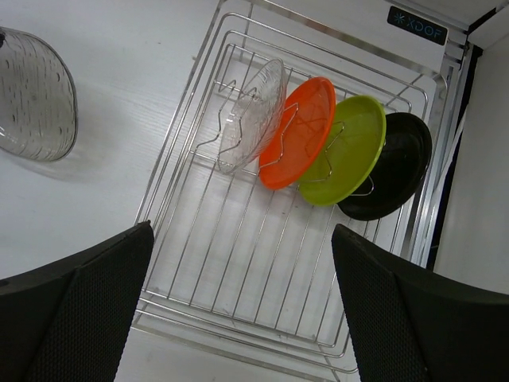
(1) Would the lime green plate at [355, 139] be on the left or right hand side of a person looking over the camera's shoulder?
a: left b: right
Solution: b
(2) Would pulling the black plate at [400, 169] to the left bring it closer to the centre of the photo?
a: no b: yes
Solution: b
